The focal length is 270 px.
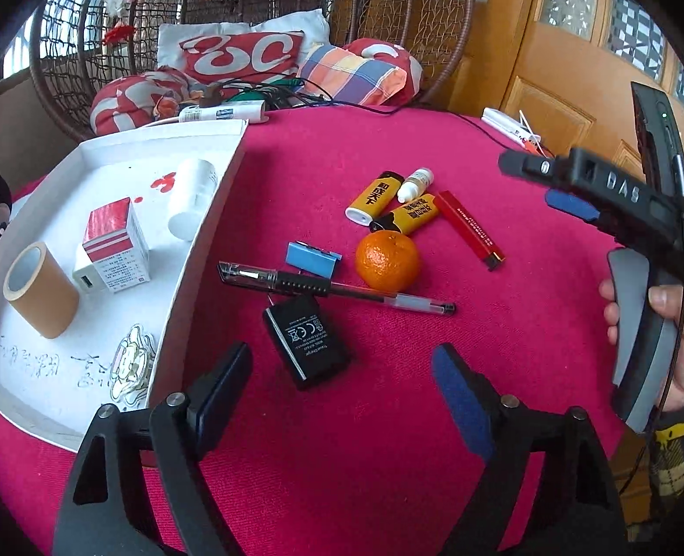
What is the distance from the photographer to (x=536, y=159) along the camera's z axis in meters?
0.114

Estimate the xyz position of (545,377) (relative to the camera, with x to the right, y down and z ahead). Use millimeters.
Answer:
(146, 71, 143)

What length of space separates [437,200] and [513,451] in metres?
0.210

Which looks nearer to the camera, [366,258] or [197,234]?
[197,234]

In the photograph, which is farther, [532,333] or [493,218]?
[493,218]

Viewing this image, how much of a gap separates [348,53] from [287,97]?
0.610ft

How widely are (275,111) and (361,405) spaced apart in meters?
0.425

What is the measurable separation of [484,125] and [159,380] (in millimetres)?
713

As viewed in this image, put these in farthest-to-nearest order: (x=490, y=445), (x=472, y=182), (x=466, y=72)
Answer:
(x=466, y=72) > (x=472, y=182) > (x=490, y=445)

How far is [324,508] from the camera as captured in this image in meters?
0.091

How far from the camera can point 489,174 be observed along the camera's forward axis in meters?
0.323

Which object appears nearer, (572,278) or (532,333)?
(532,333)

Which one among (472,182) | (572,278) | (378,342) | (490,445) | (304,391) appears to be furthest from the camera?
(472,182)

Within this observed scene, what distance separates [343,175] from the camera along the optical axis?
0.840 feet

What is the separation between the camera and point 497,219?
0.820ft

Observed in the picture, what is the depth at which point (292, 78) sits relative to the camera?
587mm

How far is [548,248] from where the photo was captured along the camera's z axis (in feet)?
0.778

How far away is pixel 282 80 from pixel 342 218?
60.6cm

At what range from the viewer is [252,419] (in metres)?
0.114

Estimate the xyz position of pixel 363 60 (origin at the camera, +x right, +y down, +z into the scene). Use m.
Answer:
(0.046, -0.462, 0.434)

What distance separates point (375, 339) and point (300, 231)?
9.8 centimetres

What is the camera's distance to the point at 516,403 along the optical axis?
2.55 inches

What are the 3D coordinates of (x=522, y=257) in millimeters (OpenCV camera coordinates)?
(173, -20, 217)
